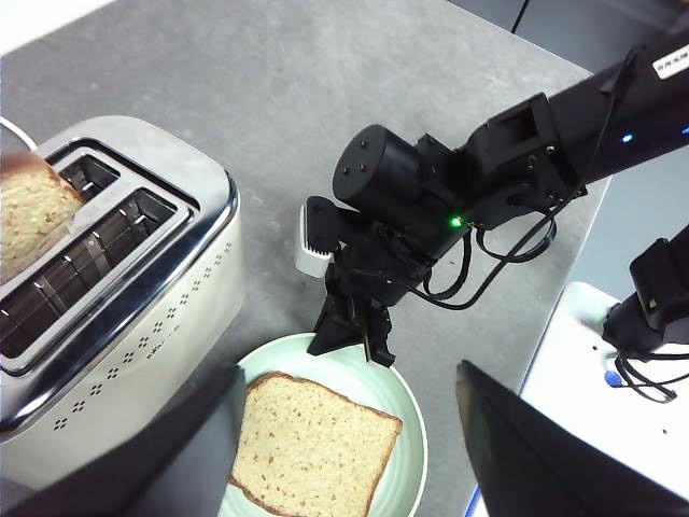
<question>Panning which way, left or right, would carry the toaster at <109, 322> out of view before it ever reaches the centre?
A) left
B) right</question>
<answer>B</answer>
<question>If only the left half of the picture were kept, would the toaster at <109, 322> be cropped out?
A) no
B) yes</question>
<answer>A</answer>
